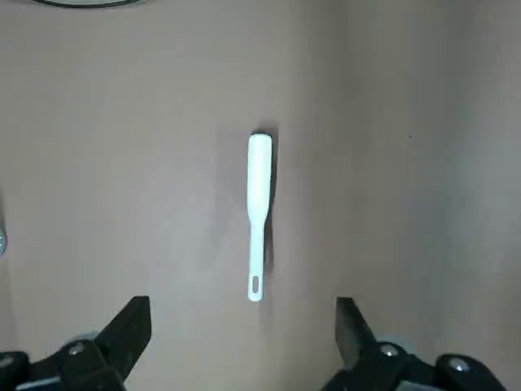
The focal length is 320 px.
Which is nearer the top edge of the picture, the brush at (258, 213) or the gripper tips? The brush at (258, 213) is closer to the top edge than the gripper tips.
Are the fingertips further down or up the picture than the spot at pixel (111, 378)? In the picture, the fingertips appear further up.
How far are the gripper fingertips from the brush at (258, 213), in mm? The fingertips are 385 millimeters from the brush at (258, 213).
